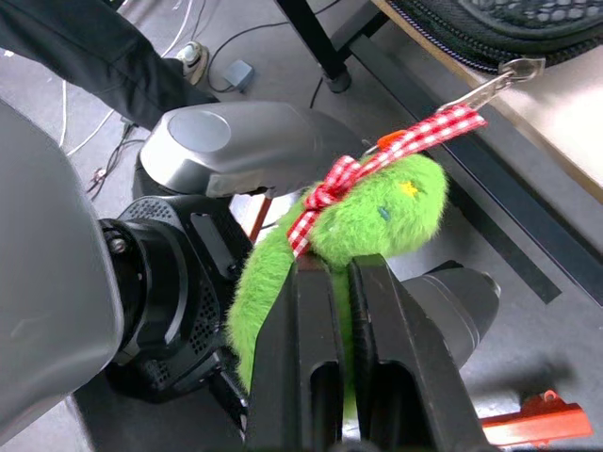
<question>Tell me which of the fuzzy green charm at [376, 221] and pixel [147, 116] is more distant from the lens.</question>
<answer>Pixel [147, 116]</answer>
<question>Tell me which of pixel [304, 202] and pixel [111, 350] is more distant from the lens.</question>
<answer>Pixel [111, 350]</answer>
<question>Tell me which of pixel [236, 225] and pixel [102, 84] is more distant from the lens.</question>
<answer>Pixel [102, 84]</answer>
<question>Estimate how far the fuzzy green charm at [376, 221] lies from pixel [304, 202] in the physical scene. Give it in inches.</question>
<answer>Approx. 0.8 inches</answer>
